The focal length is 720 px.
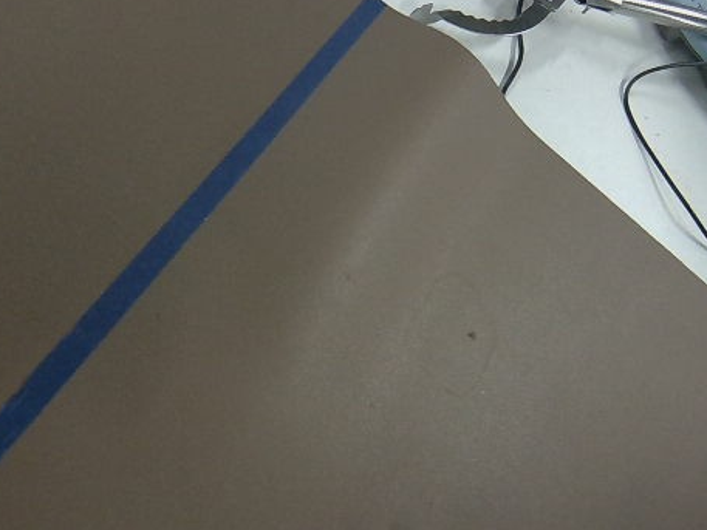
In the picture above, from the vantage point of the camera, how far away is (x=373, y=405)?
272 millimetres

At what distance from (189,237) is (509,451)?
152 millimetres

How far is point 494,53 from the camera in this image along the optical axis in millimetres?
523

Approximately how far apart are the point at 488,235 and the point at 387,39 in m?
0.10

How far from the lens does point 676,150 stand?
22.80 inches

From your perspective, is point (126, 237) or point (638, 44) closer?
point (126, 237)

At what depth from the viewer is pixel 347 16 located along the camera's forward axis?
1.082 ft

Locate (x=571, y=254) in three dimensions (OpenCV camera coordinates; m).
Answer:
(0.104, -0.005, 0.343)

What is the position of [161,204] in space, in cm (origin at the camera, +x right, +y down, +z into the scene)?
(-7.0, -2.2, 26.1)

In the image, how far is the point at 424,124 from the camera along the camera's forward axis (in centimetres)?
32.8

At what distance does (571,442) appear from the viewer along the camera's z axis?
1.008 ft

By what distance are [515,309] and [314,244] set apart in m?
0.10

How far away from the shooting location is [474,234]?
320 millimetres

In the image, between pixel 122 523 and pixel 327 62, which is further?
pixel 327 62

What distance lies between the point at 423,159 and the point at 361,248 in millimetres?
57

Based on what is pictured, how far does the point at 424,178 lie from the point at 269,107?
7.5cm

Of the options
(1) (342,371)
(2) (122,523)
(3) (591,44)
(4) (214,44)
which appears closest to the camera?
(2) (122,523)

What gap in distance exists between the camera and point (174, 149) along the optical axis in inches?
10.62

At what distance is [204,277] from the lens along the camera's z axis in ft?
0.85

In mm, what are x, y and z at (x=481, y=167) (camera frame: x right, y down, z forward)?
(60, -46, 335)

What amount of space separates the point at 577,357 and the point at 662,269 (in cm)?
8.2

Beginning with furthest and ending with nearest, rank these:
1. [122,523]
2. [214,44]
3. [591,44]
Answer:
1. [591,44]
2. [214,44]
3. [122,523]

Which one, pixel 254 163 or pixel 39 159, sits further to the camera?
pixel 254 163
